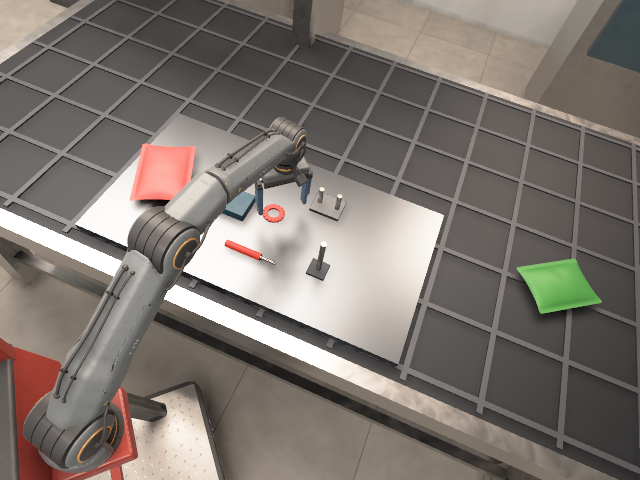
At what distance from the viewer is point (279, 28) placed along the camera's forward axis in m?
1.999

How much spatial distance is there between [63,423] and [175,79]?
1335mm

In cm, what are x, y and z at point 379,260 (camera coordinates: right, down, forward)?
(18.0, 6.2, 132.6)

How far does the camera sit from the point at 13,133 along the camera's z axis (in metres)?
1.464

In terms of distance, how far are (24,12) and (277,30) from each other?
2450 mm

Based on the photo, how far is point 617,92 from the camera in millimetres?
2617

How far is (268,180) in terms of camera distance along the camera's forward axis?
116.0 cm

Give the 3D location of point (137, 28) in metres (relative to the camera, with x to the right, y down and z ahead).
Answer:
(-0.777, -0.900, 1.863)

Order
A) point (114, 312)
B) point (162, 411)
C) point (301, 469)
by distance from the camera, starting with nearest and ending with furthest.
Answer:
point (114, 312)
point (162, 411)
point (301, 469)

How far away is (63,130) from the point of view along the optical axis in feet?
4.946

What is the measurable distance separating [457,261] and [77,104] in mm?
1434

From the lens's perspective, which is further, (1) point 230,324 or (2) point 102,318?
(1) point 230,324

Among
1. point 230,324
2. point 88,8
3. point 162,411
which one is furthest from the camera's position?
point 88,8

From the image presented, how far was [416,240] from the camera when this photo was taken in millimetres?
1384

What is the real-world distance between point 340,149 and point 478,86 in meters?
0.778

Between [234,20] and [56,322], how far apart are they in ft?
5.233

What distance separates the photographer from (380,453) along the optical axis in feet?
6.044

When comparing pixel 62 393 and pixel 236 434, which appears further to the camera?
pixel 236 434

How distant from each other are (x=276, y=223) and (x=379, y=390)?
0.573 m

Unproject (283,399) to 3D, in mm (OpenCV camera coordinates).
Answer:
(-160, 699, 1918)

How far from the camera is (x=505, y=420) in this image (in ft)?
3.716

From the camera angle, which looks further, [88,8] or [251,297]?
[88,8]

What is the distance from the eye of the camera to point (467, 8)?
379.5cm
